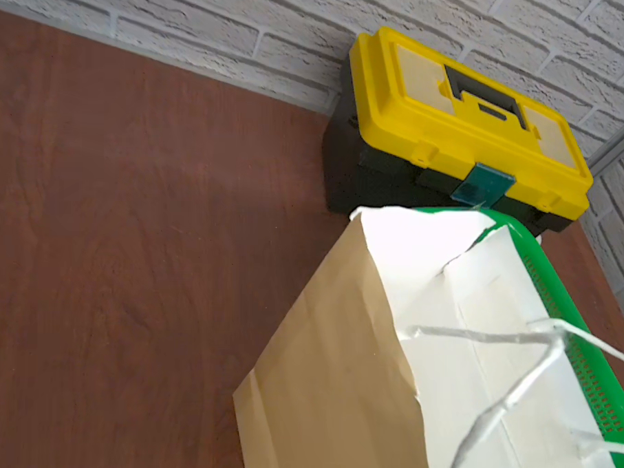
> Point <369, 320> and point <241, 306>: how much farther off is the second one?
Around 25.6cm, I think.
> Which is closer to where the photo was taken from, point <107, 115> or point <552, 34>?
The closer one is point <107, 115>.
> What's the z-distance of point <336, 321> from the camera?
27.5cm.
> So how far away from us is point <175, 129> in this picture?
The depth is 60.3cm.
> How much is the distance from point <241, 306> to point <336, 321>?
About 24.2cm.
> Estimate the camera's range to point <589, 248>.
86.1cm.
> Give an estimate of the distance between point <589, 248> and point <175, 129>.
It's about 76.8cm.
